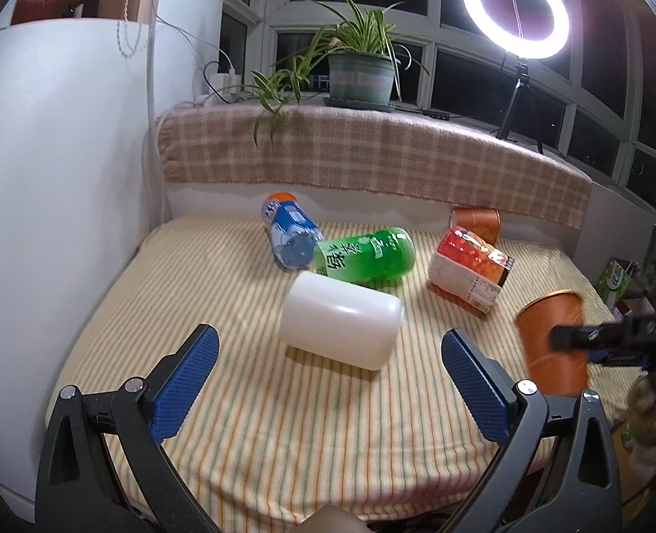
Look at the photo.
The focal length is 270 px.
(1) Please report how much more distance separates the camera from point (189,126) than from point (329,279). [mm] Digits only.
Solution: 137
(2) Please report how much more distance separates the camera from point (394,332) than from point (125,427). [mm] Digits only.
Solution: 159
(3) Please report how much more distance separates the camera from point (365,256) than from point (253,348). [mm] Digits only.
Solution: 54
(4) Give me the range from the camera to point (434,462). [mm] Digits only.
Solution: 164
(5) What is the direct line distance between point (394,332) and point (189,126) (mm)? Digits only.
Solution: 445
